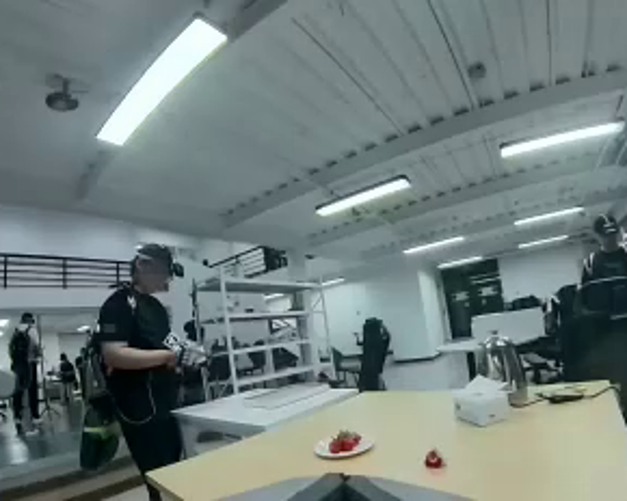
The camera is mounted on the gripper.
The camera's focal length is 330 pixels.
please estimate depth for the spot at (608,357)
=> I'd say 1.05 m.
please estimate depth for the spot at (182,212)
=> I'd say 4.04 m.
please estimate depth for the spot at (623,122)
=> I'd say 2.13 m.
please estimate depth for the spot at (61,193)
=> I'd say 3.11 m.
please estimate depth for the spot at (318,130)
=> I'd say 3.00 m.
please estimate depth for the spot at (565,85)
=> I'd say 2.28 m.
